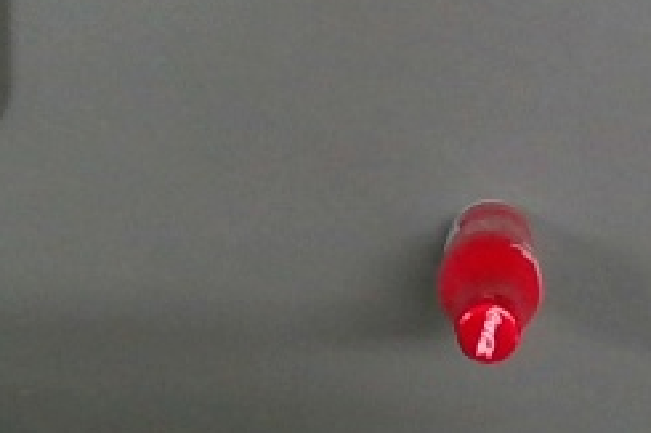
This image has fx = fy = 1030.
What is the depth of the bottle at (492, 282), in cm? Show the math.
Real size: about 5.1 cm
Edges: (437, 282), (543, 282)
Size in pixels = 543 - 437 = 106 px
Distance = focal length * real size / size in pixels = 1030 * 5.1 / 106 = 49.6 cm
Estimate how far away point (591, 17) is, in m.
0.598
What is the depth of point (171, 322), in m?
0.627
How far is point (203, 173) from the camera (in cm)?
61.3
